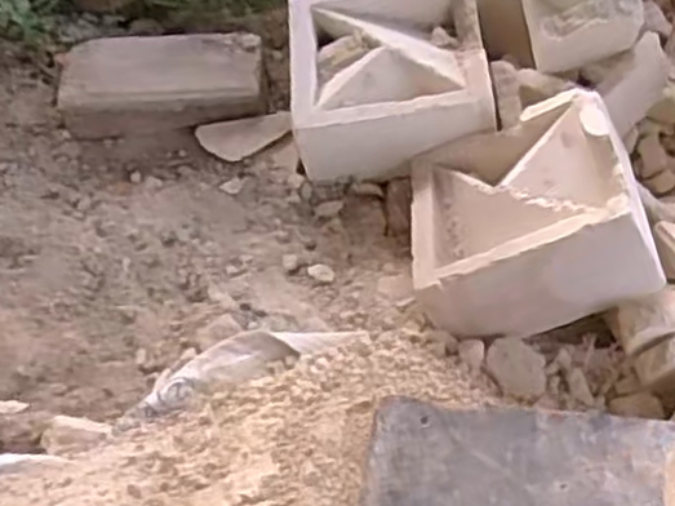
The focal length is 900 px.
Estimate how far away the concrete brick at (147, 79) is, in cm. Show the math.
Endpoints: (55, 95), (264, 76)
Actual span ≈ 23.2 cm
Span in the image = √((264 − 55)² + (95 − 76)²) = 210 px
Distance = focal length × actual span / span in the image = 900 × 23.2 / 210 = 99.4 cm
